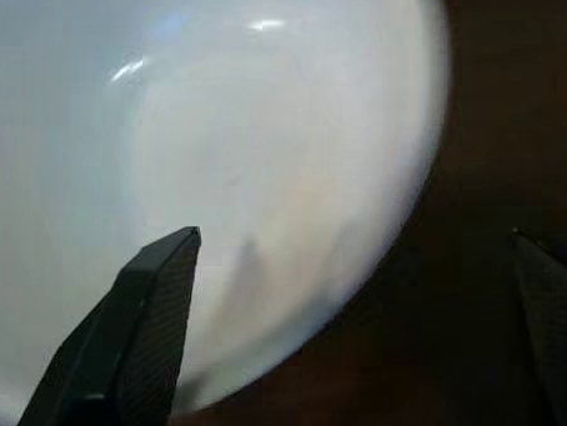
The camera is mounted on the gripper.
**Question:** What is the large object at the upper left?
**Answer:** It is a shiny white round dish that looks like a bowl or plate.

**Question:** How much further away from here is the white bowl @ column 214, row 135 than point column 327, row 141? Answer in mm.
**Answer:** Approx. 23 mm.

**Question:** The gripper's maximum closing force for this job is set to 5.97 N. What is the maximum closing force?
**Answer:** 5.97 N

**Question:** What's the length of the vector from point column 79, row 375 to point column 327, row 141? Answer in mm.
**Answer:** Approx. 95 mm.

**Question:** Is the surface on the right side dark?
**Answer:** Yes, the surface on the right is dark brown.

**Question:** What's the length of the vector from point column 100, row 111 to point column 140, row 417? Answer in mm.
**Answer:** Approx. 136 mm.

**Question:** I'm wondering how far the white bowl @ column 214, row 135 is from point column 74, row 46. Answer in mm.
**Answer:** Approx. 67 mm.

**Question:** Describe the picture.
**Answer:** A close-up wrist view shows part of a glossy white round dish on a dark brown surface, with two dark gripper fingers at the lower left and right edges.

